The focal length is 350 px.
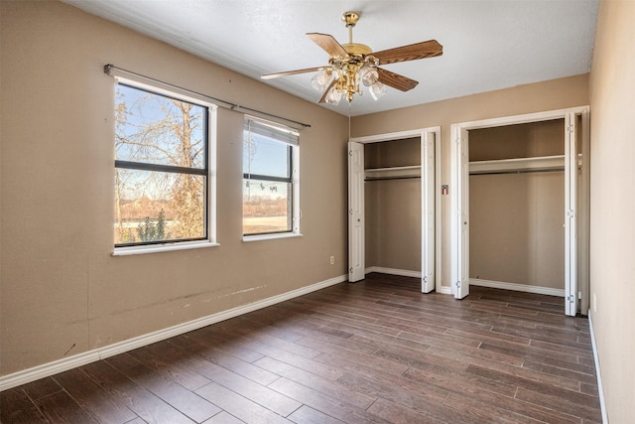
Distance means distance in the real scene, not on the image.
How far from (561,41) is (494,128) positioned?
211cm

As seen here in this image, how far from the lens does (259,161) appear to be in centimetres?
427

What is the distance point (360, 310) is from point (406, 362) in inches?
55.1

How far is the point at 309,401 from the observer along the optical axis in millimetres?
2178

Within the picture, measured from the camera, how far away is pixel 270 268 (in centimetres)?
432

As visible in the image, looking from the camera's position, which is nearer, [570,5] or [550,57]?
[570,5]

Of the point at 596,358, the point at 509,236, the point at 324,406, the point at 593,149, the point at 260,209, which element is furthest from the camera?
the point at 509,236

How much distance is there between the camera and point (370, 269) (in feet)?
21.1

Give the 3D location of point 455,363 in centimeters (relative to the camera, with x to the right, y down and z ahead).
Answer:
(107, 118, 269)

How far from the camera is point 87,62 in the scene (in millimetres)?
2713

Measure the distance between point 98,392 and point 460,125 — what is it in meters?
4.74

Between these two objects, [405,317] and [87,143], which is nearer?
[87,143]

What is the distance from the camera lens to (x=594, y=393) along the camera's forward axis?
2.24 meters

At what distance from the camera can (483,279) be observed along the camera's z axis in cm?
531

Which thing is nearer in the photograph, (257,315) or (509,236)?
(257,315)

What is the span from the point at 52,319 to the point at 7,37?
1.96 metres

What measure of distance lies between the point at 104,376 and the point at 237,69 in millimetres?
3132

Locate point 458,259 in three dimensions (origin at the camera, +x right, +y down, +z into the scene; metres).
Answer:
(1.88, 0.63, 4.60)

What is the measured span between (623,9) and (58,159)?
134 inches

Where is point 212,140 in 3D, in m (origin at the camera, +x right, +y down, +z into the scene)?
(-1.10, -0.75, 3.64)

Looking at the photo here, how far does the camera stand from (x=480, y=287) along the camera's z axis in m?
5.23

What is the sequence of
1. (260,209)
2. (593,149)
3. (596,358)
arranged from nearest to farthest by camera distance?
1. (596,358)
2. (593,149)
3. (260,209)

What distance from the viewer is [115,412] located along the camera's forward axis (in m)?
2.06
